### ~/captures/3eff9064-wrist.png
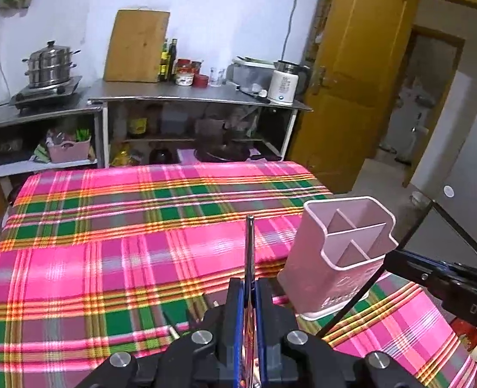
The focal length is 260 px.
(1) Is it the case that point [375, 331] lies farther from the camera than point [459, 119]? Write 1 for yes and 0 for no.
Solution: 0
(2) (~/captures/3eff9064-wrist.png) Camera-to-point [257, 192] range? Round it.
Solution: around 0.6 m
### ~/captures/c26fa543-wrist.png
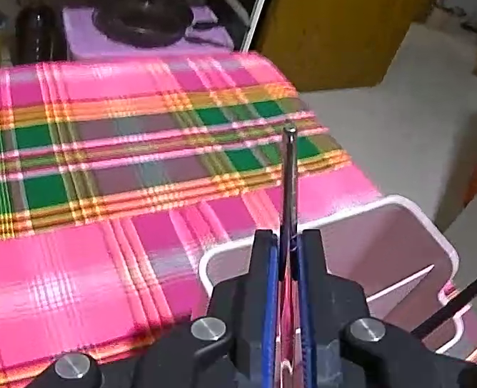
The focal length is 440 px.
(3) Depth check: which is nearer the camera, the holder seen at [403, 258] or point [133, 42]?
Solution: the holder seen at [403, 258]
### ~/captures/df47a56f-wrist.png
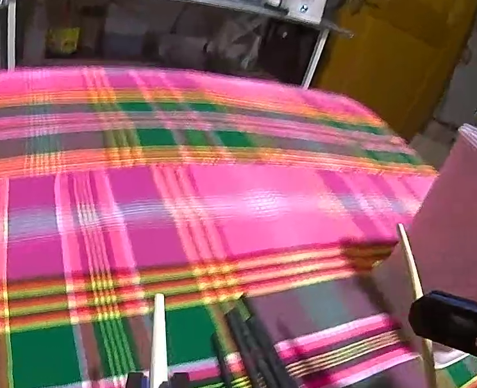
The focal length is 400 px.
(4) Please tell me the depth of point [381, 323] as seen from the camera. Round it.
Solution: around 0.3 m
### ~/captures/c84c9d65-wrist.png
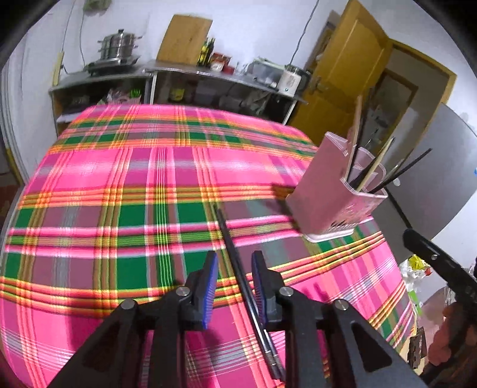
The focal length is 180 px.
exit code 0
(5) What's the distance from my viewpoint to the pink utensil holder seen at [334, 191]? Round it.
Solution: around 0.2 m
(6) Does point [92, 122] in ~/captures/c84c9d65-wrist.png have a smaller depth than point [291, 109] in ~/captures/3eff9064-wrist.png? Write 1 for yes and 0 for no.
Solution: 1
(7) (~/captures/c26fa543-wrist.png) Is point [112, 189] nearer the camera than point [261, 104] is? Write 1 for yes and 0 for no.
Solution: 1
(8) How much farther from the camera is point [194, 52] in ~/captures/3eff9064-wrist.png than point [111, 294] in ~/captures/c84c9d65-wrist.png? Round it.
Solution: 1.3 m
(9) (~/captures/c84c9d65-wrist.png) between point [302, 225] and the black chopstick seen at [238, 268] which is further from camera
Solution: point [302, 225]
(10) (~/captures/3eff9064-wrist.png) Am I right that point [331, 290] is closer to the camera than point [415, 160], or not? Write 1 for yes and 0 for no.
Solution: 1
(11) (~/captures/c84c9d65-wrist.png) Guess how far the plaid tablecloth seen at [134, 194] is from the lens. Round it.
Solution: around 0.2 m
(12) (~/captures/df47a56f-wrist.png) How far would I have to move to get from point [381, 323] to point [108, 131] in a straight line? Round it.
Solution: around 0.3 m
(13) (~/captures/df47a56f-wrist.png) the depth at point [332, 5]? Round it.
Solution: around 1.3 m
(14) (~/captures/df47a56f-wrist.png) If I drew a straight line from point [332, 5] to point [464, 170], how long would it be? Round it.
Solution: around 1.3 m
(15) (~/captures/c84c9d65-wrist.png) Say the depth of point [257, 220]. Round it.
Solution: around 0.3 m
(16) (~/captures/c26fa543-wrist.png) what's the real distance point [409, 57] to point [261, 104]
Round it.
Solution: around 2.4 m
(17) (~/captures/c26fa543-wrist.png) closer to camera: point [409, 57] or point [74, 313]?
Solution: point [74, 313]
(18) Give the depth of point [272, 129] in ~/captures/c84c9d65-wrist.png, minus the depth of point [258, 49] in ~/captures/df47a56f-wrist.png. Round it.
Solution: -1.1 m
